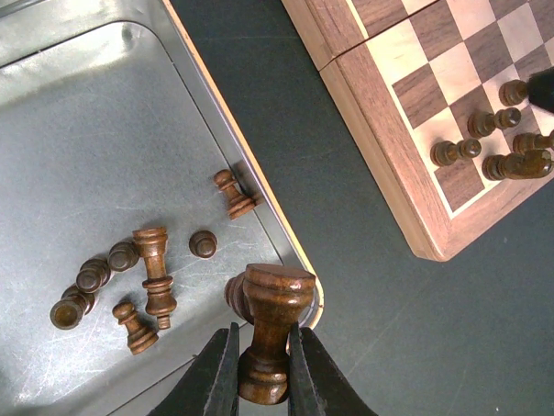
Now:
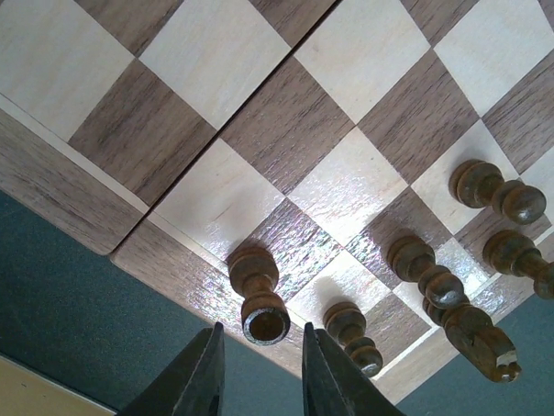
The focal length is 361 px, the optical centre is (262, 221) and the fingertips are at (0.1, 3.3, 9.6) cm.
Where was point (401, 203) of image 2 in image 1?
[477, 92]
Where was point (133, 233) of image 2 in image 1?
[356, 47]
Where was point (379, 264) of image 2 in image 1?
[463, 125]
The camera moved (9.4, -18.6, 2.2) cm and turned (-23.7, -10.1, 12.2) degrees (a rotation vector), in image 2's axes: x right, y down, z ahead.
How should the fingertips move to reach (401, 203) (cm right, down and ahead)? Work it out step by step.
Match in image 1: (477, 92)
Lens distortion: small
With the camera's turn undone = (477, 92) rotated by (23.7, 10.1, -12.2) degrees = (608, -250)
Disparity in y = -250 − 203 = -453 px
Pixels from centre = -250 − 221 = -471 px
Depth = (focal length × move down − pixels from centre × move ahead) ÷ disparity = (361 × (-18.6) − (-471) × 2.2) ÷ (-453) = (-6714.6 − (-1036.2)) ÷ (-453) = -5678.4 ÷ (-453) = 12.5 cm
Right of the camera = (x − centre x) × depth ÷ focal length = (401 − 262) × 12.5 ÷ 361 = 4.8 cm
Down from the camera = (y − centre y) × depth ÷ focal length = (203 − 221) × 12.5 ÷ 361 = -0.6 cm
Offset = (right, down, depth) − fingertips = (4.8, -0.6, 12.5) − (0.1, 3.3, 9.6) = (4.7, -3.9, 2.9) cm
Would the fingertips close on that exact spot? no
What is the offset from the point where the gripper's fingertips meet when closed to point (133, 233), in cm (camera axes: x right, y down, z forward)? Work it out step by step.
Match in image 1: (356, 47)
Lens distortion: small
With the camera's turn undone = (356, 47) rotated by (23.7, 10.1, -12.2) degrees = (404, -263)
Disparity in y = -263 − 233 = -496 px
Pixels from centre = -263 − 221 = -484 px
Depth = (focal length × move down − pixels from centre × move ahead) ÷ disparity = (361 × (-18.6) − (-484) × 2.2) ÷ (-496) = (-6714.6 − (-1064.8)) ÷ (-496) = -5649.8 ÷ (-496) = 11.4 cm
Right of the camera = (x − centre x) × depth ÷ focal length = (133 − 262) × 11.4 ÷ 361 = -4.1 cm
Down from the camera = (y − centre y) × depth ÷ focal length = (233 − 221) × 11.4 ÷ 361 = 0.4 cm
Offset = (right, down, depth) − fingertips = (-4.1, 0.4, 11.4) − (0.1, 3.3, 9.6) = (-4.2, -2.9, 1.8) cm
Would the fingertips close on that exact spot? no
